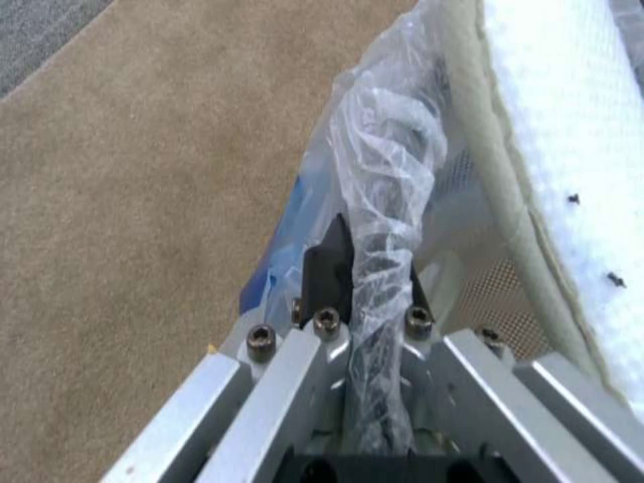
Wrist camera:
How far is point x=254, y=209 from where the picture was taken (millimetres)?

472 mm

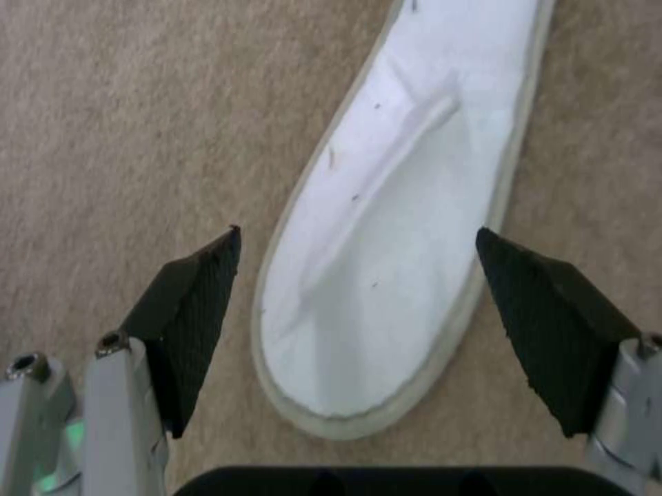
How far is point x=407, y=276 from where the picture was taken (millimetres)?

163 mm

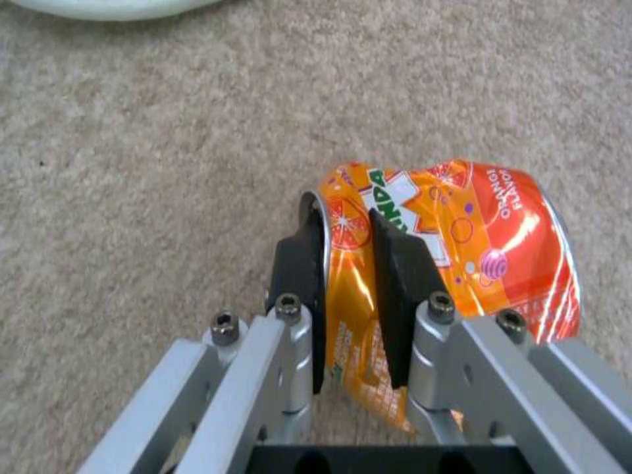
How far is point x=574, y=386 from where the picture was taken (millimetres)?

65 mm

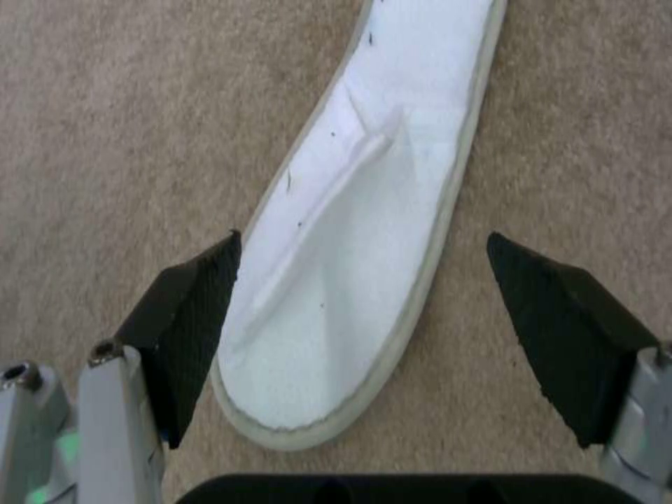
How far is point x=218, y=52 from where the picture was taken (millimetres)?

273 mm

